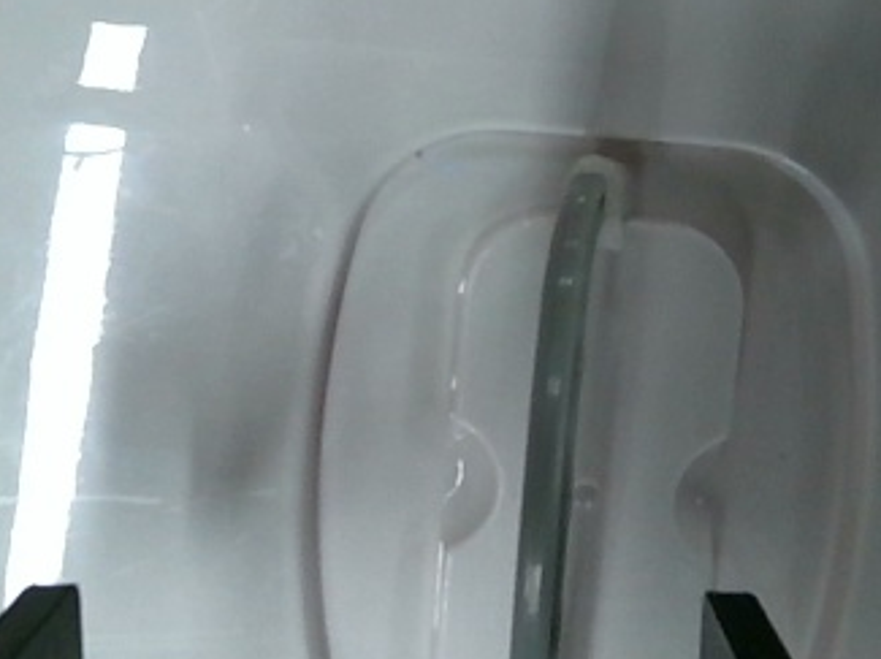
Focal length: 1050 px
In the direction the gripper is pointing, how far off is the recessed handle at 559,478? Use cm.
3.5 centimetres forward.

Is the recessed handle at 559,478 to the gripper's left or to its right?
I'm going with right.

